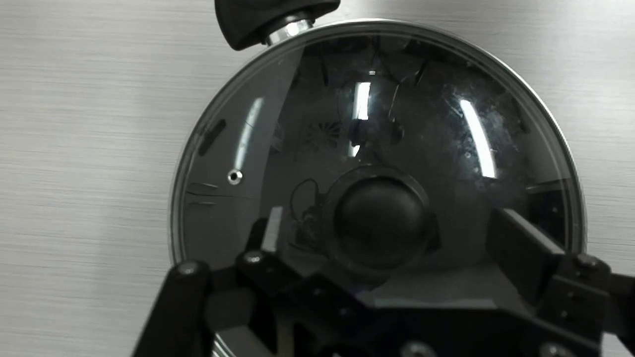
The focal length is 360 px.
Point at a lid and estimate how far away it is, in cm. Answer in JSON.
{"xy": [393, 177], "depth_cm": 17.6}
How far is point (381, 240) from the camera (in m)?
0.174
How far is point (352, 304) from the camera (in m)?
0.089
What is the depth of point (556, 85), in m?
0.328
